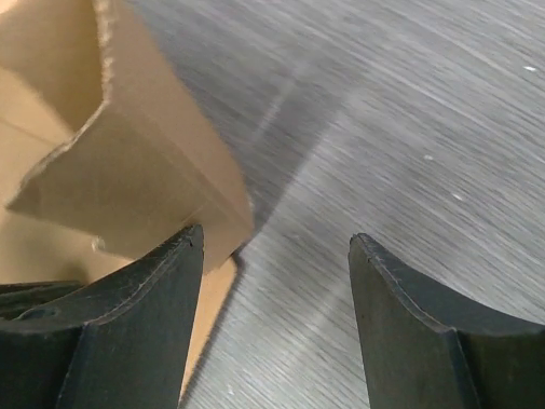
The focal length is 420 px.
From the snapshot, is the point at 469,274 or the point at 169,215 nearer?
the point at 169,215

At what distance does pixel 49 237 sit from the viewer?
24.1 cm

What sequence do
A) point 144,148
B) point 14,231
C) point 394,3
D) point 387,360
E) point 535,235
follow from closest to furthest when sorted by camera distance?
point 387,360, point 144,148, point 535,235, point 394,3, point 14,231

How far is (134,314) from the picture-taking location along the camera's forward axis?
0.269 ft

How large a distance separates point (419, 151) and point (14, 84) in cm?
23.7

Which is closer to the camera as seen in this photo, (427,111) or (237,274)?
(427,111)

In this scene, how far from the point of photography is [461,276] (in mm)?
183

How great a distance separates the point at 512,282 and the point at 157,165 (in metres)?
0.152

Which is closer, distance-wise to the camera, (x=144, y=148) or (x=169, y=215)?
(x=144, y=148)

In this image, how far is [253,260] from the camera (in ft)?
0.683

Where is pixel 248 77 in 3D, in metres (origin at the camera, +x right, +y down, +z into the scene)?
(-0.012, -0.065, 0.213)

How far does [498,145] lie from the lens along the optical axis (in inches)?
7.11

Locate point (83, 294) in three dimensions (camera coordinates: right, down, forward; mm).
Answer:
(-39, 19, 89)

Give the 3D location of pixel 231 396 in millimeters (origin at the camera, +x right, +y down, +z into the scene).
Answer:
(-20, 93, 208)

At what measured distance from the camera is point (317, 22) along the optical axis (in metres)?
0.205

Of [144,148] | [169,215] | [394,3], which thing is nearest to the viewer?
[144,148]

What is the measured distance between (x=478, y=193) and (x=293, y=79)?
0.102m

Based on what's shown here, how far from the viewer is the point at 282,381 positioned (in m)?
0.202

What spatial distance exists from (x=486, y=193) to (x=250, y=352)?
0.131 metres

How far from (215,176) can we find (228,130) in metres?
0.060

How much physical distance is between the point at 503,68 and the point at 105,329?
0.189 metres

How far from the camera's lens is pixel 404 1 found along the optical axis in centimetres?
19.4

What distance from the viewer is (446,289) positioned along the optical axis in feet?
0.300
